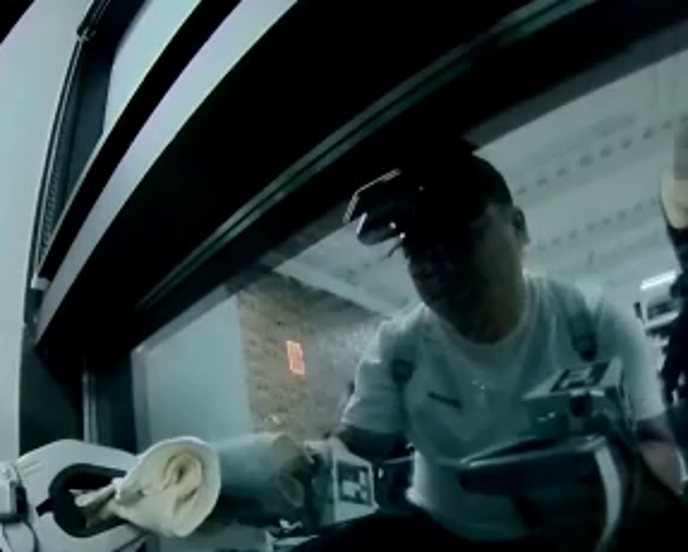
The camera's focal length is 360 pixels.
Distance of the cloth @ <171, 483> relative to pixel <41, 471> in cm?

9 cm

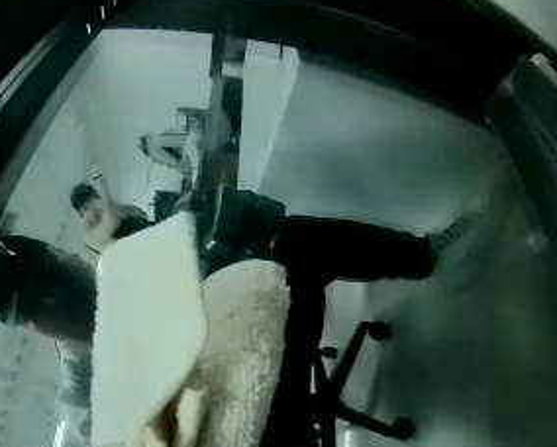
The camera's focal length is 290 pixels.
Distance of the cloth @ <201, 393> relative to pixel <216, 328> in cm?

2 cm

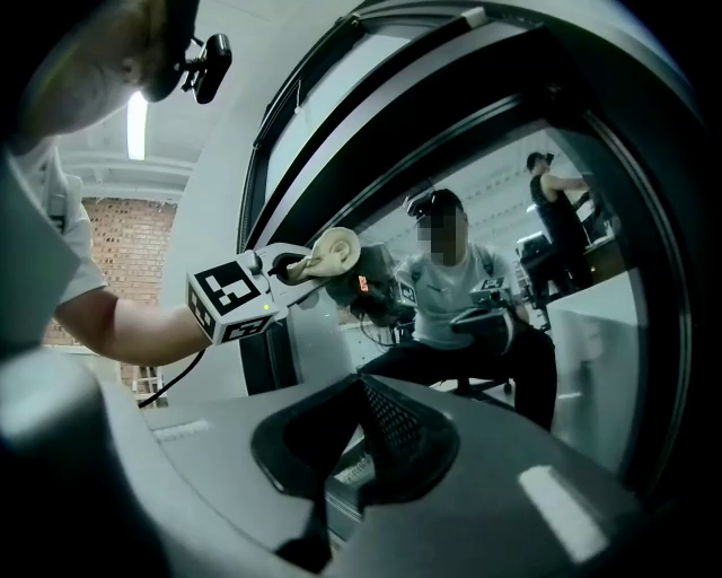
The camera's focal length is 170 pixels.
Distance of the cloth @ <336, 250> relative to pixel <308, 273> in cm?

5 cm

